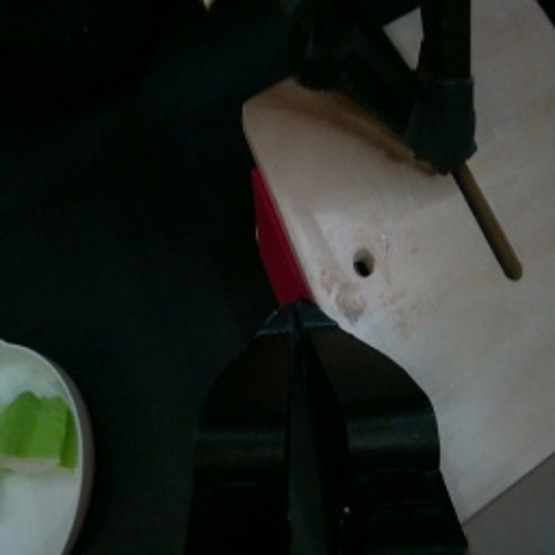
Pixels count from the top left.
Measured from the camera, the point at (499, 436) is 118 millimeters away.
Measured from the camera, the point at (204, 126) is 274 millimeters away.
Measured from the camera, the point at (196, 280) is 243 millimeters away.
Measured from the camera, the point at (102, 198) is 259 millimeters away.
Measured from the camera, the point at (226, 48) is 294 millimeters away.
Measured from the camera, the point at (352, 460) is 71 millimeters away.
